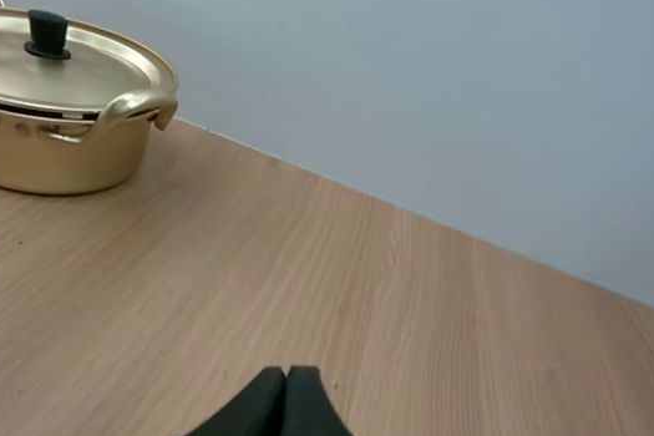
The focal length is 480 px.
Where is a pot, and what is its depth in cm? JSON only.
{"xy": [42, 137], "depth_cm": 28.6}
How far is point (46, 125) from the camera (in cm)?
28.3
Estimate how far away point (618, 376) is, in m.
0.38
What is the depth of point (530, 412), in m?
0.32
